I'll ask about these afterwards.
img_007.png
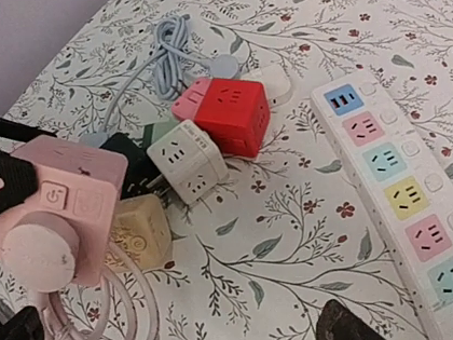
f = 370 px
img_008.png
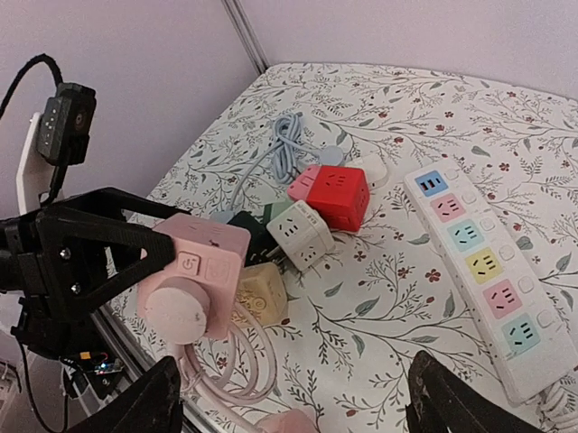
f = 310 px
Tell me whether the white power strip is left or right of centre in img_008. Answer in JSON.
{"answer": "right"}
